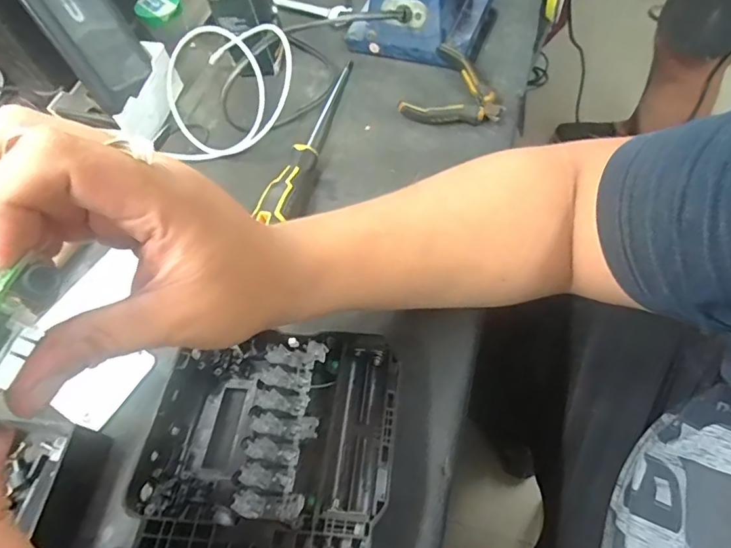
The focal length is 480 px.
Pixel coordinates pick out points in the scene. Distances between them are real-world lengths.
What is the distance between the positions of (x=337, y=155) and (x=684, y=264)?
1.052 feet

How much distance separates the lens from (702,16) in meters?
0.749

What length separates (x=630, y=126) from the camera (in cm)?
128.1

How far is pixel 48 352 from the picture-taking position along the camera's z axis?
0.187 meters

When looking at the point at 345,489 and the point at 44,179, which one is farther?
the point at 345,489

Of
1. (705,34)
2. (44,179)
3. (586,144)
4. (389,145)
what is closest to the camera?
(44,179)

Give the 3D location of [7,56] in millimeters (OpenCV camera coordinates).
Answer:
(-329, -201, 468)

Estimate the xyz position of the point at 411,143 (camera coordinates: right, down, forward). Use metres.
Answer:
(0.046, -0.130, 0.473)

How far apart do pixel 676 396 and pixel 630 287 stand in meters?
0.245

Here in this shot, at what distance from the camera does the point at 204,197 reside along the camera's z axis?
0.669 ft

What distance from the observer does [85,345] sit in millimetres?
192

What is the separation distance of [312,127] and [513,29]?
0.247m

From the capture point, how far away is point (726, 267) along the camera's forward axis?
23.7 cm

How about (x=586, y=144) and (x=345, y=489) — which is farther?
(x=586, y=144)

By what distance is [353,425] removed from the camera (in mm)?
319

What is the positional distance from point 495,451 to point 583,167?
0.785 m

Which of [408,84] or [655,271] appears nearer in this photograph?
[655,271]

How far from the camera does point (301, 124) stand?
49.5cm

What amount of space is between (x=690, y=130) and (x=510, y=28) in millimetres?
310

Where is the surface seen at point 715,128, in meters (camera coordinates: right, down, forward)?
(0.194, -0.081, 0.251)

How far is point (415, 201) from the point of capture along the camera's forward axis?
30.9 cm

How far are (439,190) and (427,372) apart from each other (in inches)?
5.33

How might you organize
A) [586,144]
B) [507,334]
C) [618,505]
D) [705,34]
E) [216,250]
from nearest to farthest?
[216,250], [586,144], [618,505], [507,334], [705,34]
